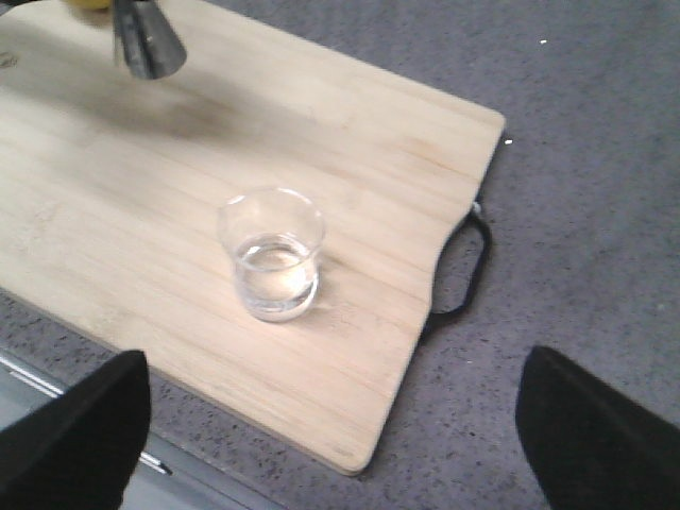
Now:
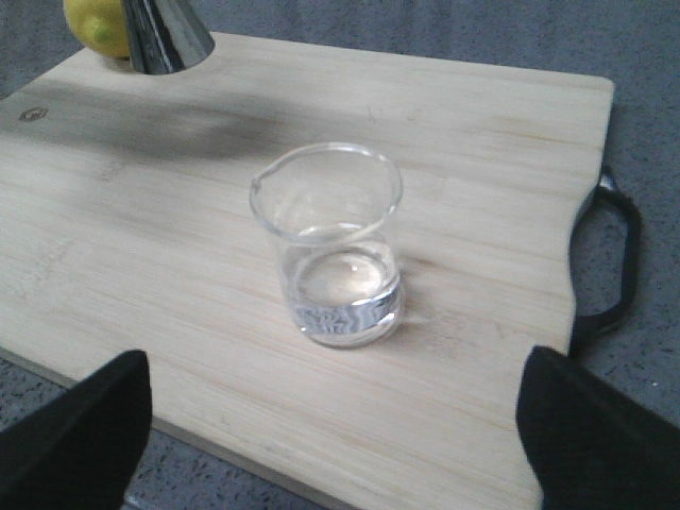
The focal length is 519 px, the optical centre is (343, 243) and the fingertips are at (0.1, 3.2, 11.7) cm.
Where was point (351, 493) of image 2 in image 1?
[267, 419]
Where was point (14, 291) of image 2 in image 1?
[14, 245]
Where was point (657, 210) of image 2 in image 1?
[508, 234]
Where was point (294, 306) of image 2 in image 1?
[240, 289]
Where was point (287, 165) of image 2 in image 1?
[245, 198]
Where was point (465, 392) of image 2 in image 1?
[348, 361]
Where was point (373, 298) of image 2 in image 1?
[296, 295]
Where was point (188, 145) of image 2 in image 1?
[153, 119]
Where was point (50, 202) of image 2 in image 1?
[34, 162]
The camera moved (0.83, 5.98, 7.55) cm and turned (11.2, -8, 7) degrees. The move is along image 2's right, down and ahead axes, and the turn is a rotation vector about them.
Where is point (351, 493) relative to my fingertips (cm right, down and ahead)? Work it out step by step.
In image 1: (267, 419)
Lens distortion: small
Corrected for the turn = (267, 419) rotated by (-11.2, 8, -7) degrees = (367, 544)
Disparity in y = 544 - 493 = 51 px
Pixels from centre = 544 - 243 = 301 px
Depth = (focal length * move down - pixels from centre * move ahead) / disparity = (519 * 5.98 - 301 * 7.55) / 51 = (3103.62 - 2272.55) / 51 = 831.07 / 51 = 16.3 cm
Right of the camera = (x - centre x) * depth / focal length = (351 - 343) * 16.3 / 519 = 0.3 cm
Down from the camera = (y - centre y) * depth / focal length = (493 - 243) * 16.3 / 519 = 7.9 cm
From the fingertips = (right, down, depth) - fingertips = (0.3, 7.9, 16.3) - (0.1, 3.2, 11.7) = (0.2, 4.7, 4.6) cm
Is that point where the fingertips would close? no
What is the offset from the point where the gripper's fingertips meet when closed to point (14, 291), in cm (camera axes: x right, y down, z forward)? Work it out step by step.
In image 1: (14, 245)
Lens distortion: small
Corrected for the turn = (14, 245) rotated by (-11.2, 8, -7) degrees = (109, 378)
Disparity in x = 109 - 14 = 95 px
Pixels from centre = 109 - 343 = -234 px
Depth = (focal length * move right - pixels from centre * move ahead) / disparity = (519 * 0.83 - (-234) * 7.55) / 95 = (430.77 - (-1766.7)) / 95 = 2197.47 / 95 = 23.1 cm
Right of the camera = (x - centre x) * depth / focal length = (14 - 343) * 23.1 / 519 = -14.6 cm
Down from the camera = (y - centre y) * depth / focal length = (291 - 243) * 23.1 / 519 = 2.1 cm
From the fingertips = (right, down, depth) - fingertips = (-14.6, 2.1, 23.1) - (0.1, 3.2, 11.7) = (-14.7, -1.1, 11.4) cm
Is that point where the fingertips would close? no
